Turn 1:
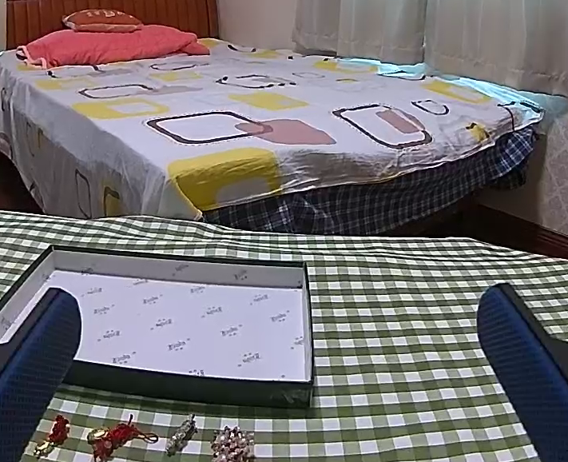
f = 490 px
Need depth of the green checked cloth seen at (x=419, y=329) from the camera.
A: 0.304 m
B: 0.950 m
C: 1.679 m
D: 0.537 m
D

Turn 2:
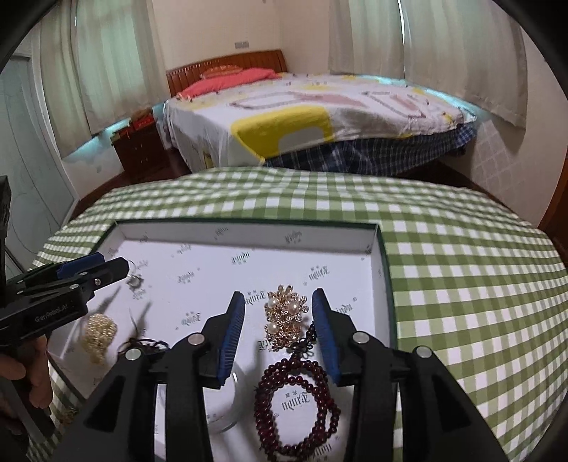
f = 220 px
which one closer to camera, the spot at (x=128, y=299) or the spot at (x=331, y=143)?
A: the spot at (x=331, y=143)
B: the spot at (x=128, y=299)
B

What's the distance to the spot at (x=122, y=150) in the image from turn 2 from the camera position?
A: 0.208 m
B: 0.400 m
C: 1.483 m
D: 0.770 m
C

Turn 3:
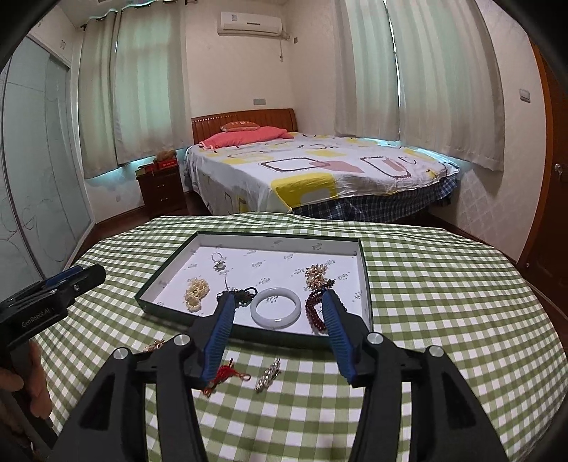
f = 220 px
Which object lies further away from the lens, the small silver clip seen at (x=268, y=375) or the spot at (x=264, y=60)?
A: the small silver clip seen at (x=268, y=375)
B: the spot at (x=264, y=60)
B

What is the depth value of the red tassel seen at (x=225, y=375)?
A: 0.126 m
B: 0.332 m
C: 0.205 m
C

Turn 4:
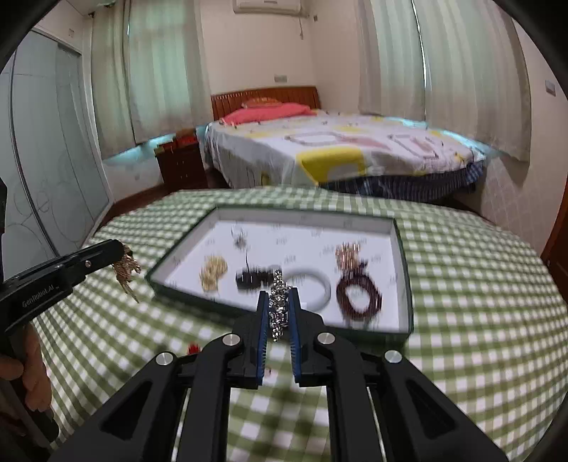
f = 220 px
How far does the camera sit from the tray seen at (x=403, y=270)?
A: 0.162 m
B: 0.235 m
B

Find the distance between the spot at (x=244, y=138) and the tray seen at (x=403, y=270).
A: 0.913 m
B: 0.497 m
A

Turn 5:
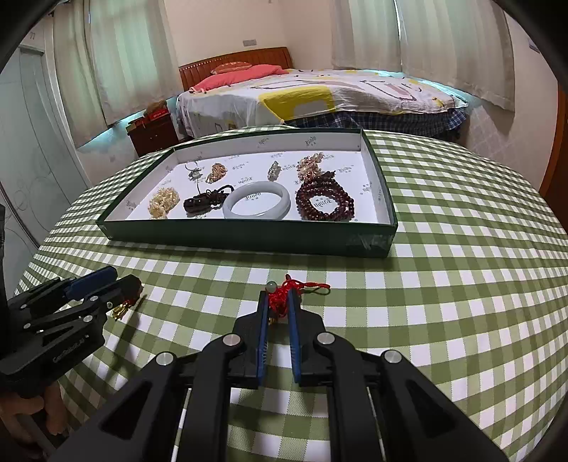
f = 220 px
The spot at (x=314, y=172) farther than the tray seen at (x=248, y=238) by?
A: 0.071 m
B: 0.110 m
A

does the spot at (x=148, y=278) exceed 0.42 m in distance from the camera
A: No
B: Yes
A

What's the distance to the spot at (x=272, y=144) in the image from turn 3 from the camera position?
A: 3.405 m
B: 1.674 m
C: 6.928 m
B

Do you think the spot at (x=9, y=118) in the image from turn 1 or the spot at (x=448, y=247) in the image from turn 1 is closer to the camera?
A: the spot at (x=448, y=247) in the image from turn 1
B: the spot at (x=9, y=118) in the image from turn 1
A

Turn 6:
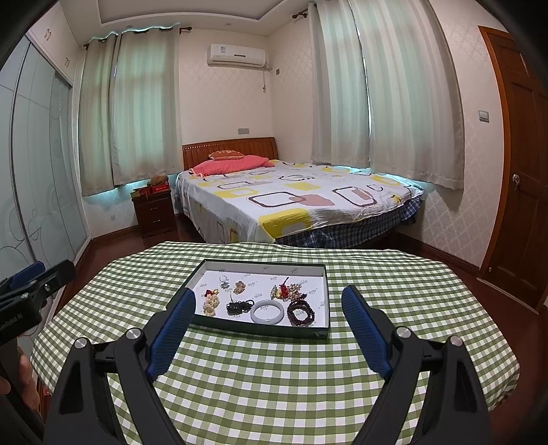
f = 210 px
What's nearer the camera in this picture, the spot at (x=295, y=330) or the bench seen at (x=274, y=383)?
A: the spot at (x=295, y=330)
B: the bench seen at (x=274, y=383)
B

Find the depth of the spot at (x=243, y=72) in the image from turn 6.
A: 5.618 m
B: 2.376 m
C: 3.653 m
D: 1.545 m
B

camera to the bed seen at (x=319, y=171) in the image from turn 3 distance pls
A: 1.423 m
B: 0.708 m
B

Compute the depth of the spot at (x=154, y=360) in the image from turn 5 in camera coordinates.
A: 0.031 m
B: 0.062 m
B

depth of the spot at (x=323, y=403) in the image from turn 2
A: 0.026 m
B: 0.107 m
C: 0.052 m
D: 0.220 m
B

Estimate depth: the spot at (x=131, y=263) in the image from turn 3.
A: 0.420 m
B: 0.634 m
A

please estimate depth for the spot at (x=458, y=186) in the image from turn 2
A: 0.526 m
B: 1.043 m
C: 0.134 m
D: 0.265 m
B

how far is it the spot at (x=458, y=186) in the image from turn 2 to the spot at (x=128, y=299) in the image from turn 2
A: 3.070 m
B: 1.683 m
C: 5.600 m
B

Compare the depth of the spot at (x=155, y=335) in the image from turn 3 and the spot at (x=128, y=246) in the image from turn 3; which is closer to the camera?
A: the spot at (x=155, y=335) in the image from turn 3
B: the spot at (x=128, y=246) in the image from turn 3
A

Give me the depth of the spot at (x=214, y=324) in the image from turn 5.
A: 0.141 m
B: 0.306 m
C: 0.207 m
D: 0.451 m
A

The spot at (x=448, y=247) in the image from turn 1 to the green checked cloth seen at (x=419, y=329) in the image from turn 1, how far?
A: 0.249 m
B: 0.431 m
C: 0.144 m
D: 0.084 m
A

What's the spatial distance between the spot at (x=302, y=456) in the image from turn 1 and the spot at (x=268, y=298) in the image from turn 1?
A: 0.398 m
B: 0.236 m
B

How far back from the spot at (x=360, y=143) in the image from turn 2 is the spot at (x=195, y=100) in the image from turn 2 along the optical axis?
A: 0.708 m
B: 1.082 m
A

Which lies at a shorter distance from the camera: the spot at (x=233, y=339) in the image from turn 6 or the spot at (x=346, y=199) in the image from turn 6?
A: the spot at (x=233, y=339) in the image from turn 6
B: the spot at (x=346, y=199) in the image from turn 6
A

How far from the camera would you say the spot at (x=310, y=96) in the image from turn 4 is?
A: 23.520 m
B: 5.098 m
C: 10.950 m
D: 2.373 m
D

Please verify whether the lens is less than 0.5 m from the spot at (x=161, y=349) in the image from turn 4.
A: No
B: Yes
B

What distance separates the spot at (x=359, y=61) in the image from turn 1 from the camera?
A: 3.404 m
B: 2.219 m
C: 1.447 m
B

